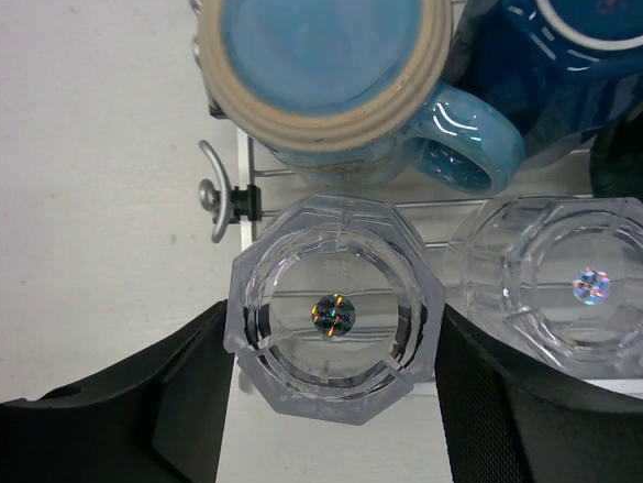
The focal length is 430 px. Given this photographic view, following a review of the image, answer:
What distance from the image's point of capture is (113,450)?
0.06 metres

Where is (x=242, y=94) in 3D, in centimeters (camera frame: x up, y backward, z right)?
(4.6, -13.7, -2.5)

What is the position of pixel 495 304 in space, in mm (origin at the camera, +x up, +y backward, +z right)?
(-24, -161, 66)

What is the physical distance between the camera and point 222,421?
0.12 meters

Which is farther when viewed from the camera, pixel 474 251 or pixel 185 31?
pixel 185 31

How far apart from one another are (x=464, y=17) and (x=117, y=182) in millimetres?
260

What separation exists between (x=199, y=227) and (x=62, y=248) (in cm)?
10.9

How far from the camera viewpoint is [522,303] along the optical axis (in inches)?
6.01

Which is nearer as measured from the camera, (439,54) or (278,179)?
(439,54)

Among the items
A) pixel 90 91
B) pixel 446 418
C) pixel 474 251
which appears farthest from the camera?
pixel 90 91

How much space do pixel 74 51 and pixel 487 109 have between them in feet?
1.03

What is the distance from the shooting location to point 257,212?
234 millimetres

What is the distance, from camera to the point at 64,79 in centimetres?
32.6

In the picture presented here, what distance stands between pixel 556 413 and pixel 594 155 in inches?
8.25

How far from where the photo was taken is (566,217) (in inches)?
5.86

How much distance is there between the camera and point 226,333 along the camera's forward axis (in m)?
0.12

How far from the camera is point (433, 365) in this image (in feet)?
0.40

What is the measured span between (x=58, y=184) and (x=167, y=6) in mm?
153

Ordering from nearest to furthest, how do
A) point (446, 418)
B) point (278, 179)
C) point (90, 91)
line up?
point (446, 418), point (278, 179), point (90, 91)

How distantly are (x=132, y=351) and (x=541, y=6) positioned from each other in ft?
1.04

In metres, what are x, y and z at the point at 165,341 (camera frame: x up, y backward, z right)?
(-0.024, -0.103, -0.037)

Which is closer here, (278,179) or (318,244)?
(318,244)

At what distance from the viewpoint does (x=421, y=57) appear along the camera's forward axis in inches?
5.09
